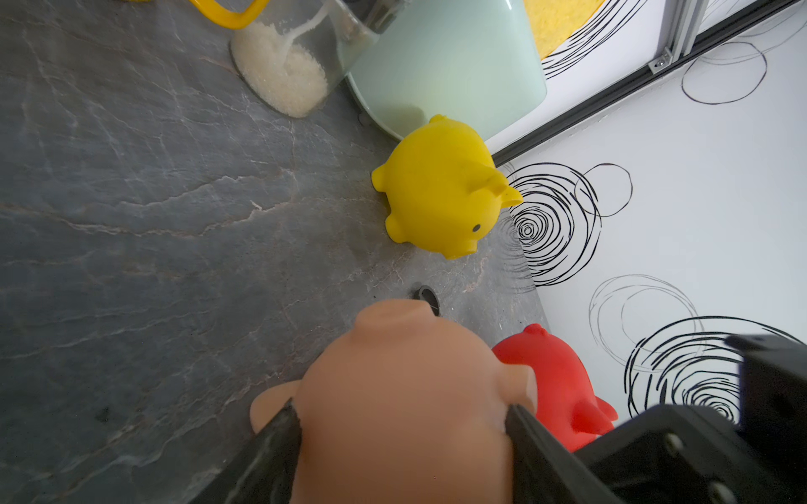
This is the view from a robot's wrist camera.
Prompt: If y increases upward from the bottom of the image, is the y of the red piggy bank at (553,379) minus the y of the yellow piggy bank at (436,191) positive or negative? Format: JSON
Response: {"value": "negative"}

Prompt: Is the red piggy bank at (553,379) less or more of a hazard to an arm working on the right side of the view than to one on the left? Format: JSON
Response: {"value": "more"}

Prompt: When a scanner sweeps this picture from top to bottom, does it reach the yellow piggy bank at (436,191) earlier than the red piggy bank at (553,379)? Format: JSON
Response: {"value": "yes"}

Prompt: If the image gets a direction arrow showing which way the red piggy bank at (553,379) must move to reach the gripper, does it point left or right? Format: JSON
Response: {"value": "left"}

